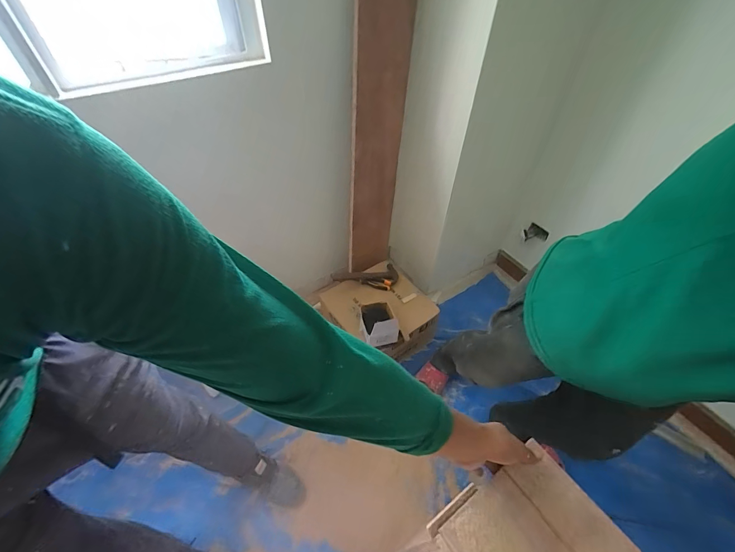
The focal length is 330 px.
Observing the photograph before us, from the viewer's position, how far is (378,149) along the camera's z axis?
4.663ft

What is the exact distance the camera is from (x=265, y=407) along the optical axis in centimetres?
28.0

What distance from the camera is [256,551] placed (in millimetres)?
1021

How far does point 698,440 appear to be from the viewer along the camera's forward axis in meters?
1.230

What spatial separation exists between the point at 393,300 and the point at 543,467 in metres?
0.898

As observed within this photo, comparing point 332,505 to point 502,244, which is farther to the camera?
point 502,244

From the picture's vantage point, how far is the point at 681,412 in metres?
1.271

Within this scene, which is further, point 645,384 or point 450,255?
point 450,255

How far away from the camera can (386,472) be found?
3.864 ft

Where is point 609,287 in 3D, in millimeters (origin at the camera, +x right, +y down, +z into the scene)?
(322, 15, 443)

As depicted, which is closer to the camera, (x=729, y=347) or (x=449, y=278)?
(x=729, y=347)

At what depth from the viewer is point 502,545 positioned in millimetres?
472

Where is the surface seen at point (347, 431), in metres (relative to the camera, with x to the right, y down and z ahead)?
(-0.019, 0.156, 0.336)

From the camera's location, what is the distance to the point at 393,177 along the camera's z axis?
4.772ft

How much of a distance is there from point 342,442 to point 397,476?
0.224 metres

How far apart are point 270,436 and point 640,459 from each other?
1.351m

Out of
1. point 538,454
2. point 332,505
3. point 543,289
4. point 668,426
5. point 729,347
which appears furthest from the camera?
point 668,426

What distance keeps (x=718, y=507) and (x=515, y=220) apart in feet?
3.878

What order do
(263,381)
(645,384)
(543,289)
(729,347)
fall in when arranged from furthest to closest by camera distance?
1. (543,289)
2. (645,384)
3. (729,347)
4. (263,381)

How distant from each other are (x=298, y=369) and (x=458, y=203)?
143.1 centimetres

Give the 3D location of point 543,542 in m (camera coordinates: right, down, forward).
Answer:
(0.248, 0.375, 0.471)

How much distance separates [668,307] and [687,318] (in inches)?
0.77

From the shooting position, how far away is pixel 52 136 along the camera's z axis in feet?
0.468
